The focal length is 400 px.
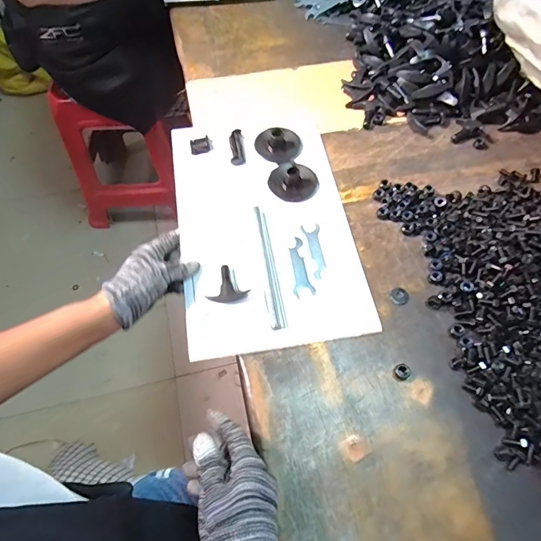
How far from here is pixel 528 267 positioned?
1.530ft

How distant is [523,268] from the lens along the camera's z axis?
46.6cm

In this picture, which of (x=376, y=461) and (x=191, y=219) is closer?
(x=376, y=461)

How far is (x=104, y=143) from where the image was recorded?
1.483 m

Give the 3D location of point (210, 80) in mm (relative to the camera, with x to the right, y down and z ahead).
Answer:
(-106, -336, 699)

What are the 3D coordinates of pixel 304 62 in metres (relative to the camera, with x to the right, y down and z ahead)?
(0.063, -0.386, 0.733)

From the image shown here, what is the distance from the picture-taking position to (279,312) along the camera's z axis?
473mm

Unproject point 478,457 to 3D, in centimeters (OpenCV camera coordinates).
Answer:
(21.4, 19.3, 40.7)

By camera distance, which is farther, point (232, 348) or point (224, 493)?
point (232, 348)

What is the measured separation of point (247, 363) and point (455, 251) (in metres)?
0.302

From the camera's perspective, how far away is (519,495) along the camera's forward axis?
1.281 feet

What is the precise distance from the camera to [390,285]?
19.77 inches

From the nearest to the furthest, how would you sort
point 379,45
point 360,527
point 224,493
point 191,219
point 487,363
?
point 224,493
point 360,527
point 487,363
point 191,219
point 379,45

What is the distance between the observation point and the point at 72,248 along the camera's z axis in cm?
140.4

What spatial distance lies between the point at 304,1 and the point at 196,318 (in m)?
0.739

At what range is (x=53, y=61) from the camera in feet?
3.089

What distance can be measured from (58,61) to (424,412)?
1065 mm

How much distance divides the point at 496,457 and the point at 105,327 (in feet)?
1.423

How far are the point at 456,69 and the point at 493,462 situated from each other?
1.912 feet

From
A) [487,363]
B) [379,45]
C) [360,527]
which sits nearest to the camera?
[360,527]

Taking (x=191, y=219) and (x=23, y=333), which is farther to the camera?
(x=191, y=219)

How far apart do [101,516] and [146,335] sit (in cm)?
104.7

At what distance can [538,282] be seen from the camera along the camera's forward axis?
1.501 feet
